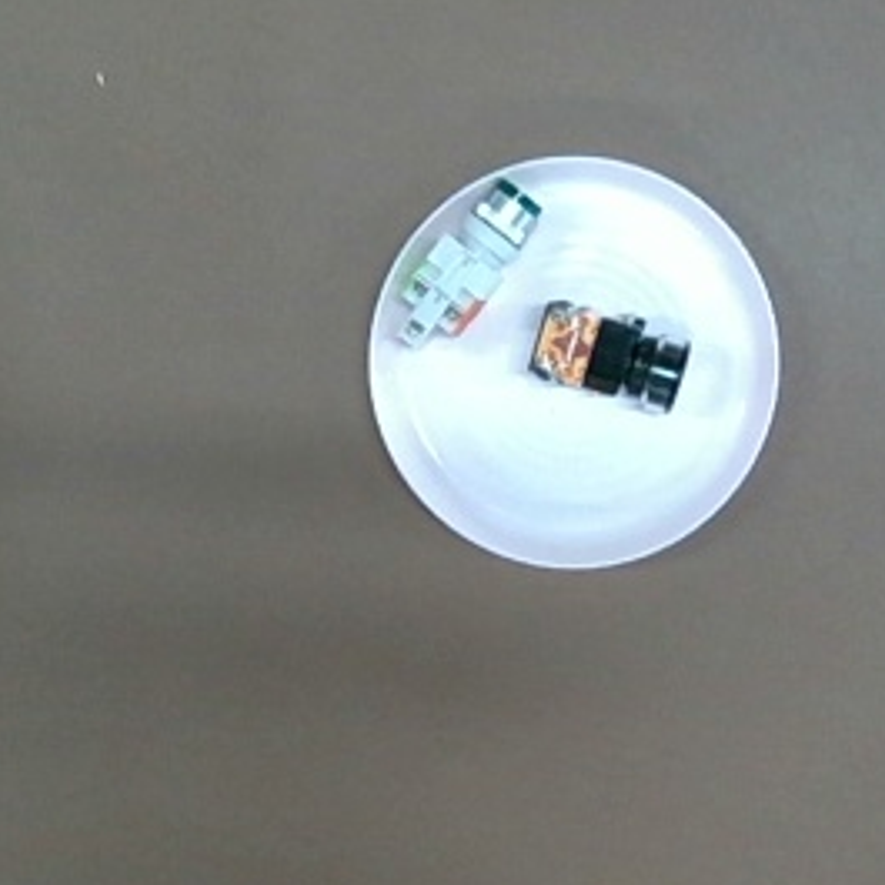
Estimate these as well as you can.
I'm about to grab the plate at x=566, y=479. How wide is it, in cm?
18.4 cm
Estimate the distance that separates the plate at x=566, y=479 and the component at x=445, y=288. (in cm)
10.7 cm
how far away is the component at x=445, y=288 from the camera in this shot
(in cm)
55.9 cm
